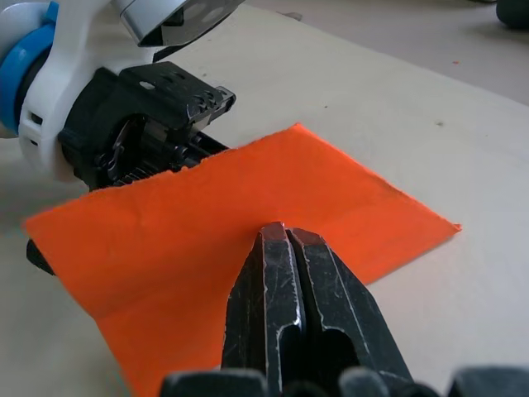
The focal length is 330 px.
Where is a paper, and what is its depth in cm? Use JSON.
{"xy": [150, 254], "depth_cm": 10.2}
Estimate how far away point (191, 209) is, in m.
0.104
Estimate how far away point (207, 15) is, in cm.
13.1
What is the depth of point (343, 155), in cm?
12.2
